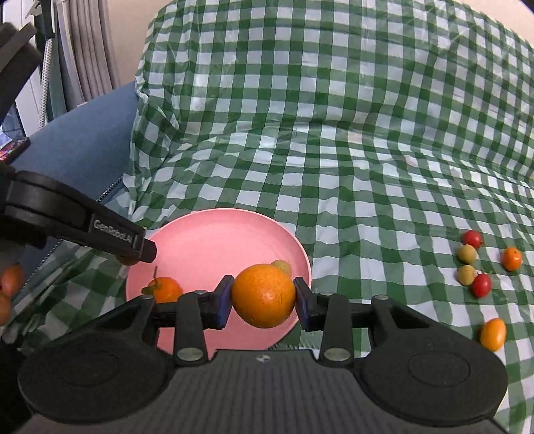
If a robot asked for the leftmost of the small stemmed tangerine at <165, 289> and the large orange at <264, 295> picked the small stemmed tangerine at <165, 289>, did it make a mistake? Format: JSON
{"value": "no"}
With x increasing to the right across the image, is the x-coordinate of the large orange at <264, 295> less than that of the small stemmed tangerine at <165, 289>? Format: JSON
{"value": "no"}
With focus locked on the large orange at <264, 295>, does the small stemmed tangerine at <165, 289> sit behind the focus or in front of the focus? Format: JSON
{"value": "behind the focus"}
